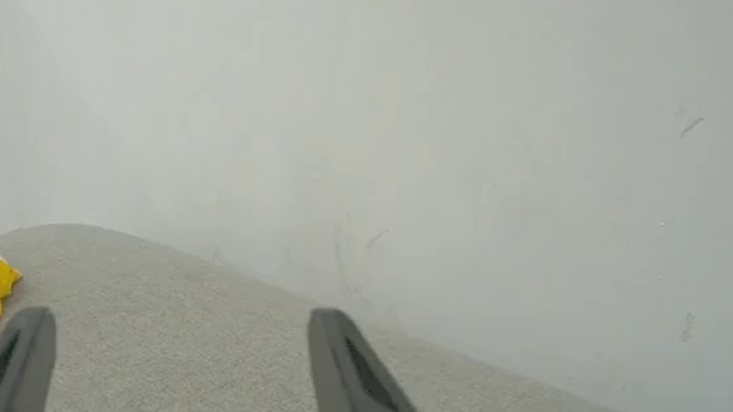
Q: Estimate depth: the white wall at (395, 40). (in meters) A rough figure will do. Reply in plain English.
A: In camera coordinates, the white wall at (395, 40) has a depth of 0.52 m.
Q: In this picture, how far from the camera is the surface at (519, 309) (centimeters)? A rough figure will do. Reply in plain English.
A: Measured from the camera, the surface at (519, 309) is 54 cm away.
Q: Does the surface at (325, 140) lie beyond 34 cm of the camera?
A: Yes.
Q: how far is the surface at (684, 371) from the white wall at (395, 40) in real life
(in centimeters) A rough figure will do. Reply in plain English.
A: As the crow flies, the white wall at (395, 40) to the surface at (684, 371) is 31 cm.
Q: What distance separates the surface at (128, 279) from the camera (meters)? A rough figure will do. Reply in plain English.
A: Measured from the camera, the surface at (128, 279) is 0.45 m away.
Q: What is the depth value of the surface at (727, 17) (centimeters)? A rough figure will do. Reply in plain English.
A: In this image, the depth of the surface at (727, 17) is roughly 42 cm.
